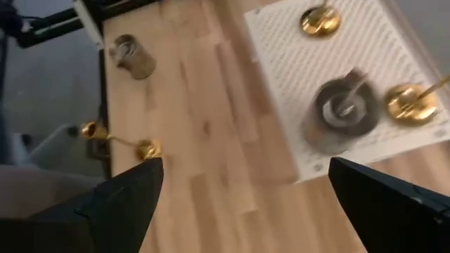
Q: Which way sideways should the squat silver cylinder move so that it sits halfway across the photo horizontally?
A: left
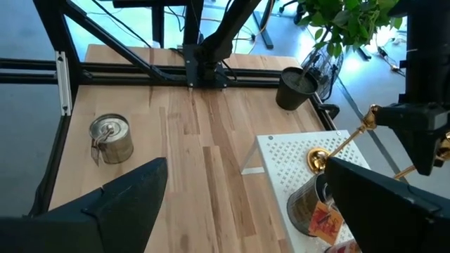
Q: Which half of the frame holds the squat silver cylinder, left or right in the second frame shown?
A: left
